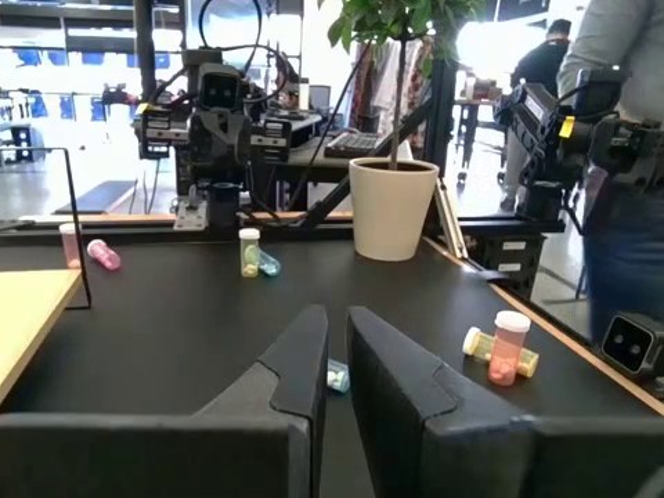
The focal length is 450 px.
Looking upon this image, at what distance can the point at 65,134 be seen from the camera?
4.412 meters

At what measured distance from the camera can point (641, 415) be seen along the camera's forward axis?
0.373 meters

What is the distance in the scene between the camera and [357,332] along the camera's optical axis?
0.089m

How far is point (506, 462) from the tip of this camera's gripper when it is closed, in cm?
7.1

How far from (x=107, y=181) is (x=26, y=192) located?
77.2cm

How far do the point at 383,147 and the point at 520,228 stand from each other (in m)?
0.311

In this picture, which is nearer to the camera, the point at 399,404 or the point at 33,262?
the point at 399,404

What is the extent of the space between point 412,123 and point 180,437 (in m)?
0.728

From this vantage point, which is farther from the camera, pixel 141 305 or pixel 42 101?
pixel 42 101

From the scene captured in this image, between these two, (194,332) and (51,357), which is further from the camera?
(194,332)

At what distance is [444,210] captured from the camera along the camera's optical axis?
0.758m

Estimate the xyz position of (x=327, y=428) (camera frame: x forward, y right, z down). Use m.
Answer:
(0.328, -0.004, 0.132)

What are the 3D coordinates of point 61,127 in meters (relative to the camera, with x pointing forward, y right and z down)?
(4.388, -2.801, -1.256)

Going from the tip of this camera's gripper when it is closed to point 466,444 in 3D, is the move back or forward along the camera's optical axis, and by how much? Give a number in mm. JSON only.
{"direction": "back", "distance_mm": 62}

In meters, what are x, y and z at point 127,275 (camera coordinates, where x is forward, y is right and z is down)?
(0.573, -0.272, 0.036)

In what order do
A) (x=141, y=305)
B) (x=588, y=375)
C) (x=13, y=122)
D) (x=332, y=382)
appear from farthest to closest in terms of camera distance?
1. (x=13, y=122)
2. (x=141, y=305)
3. (x=588, y=375)
4. (x=332, y=382)

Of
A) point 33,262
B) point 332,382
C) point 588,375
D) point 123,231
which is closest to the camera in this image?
point 332,382

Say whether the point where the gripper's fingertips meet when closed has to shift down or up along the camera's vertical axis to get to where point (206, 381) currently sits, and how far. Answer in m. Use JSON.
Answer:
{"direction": "down", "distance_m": 0.093}

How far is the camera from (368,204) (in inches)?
25.76

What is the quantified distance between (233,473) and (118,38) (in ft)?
17.020

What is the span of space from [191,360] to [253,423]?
39.6cm

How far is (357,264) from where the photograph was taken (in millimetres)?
659

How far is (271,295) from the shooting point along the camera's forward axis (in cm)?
54.8

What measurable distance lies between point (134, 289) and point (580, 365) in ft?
1.607

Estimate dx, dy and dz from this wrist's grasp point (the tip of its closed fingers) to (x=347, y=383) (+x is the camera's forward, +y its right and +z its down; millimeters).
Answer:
(271, 13, 94)

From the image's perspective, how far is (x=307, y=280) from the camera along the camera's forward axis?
0.597m

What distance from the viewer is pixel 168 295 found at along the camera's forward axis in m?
0.528
